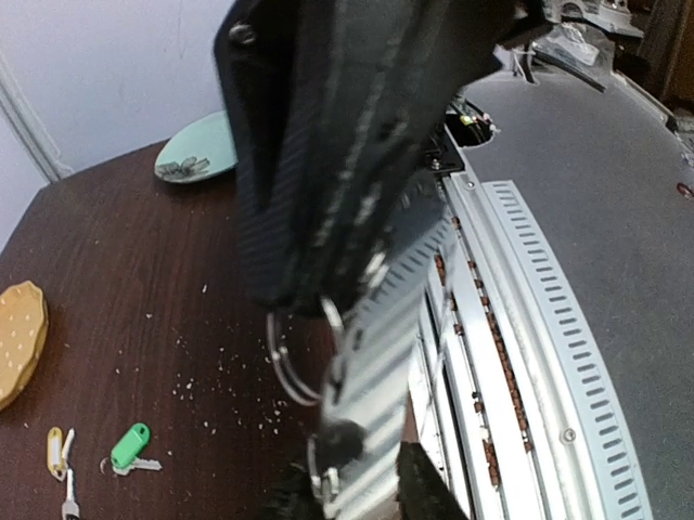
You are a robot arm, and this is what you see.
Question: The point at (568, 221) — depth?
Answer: The camera is 34 cm from the point at (568, 221).

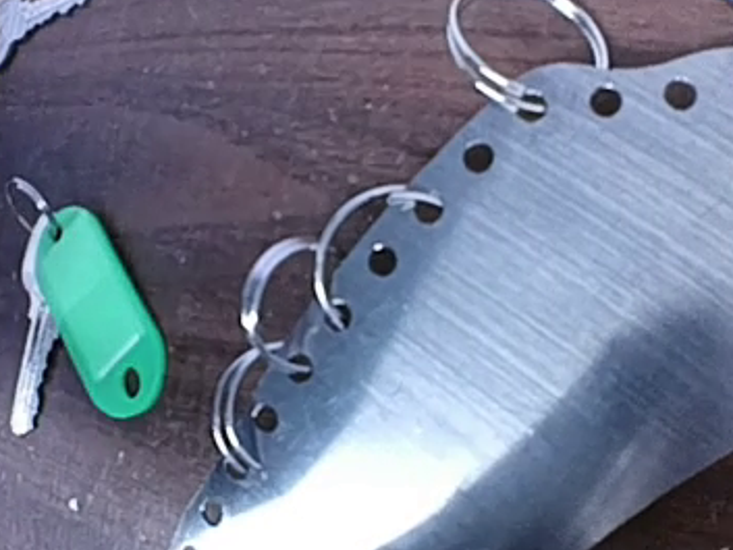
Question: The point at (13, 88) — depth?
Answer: The camera is 17 cm from the point at (13, 88).

